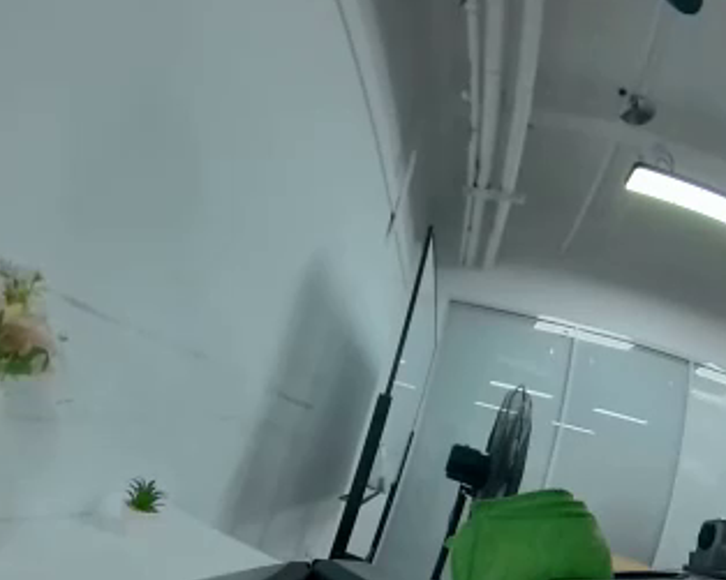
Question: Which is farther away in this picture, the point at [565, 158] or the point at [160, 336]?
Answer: The point at [565, 158]

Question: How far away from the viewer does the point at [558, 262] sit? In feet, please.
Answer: Around 10.5ft

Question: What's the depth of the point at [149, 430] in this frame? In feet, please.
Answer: Around 1.6ft

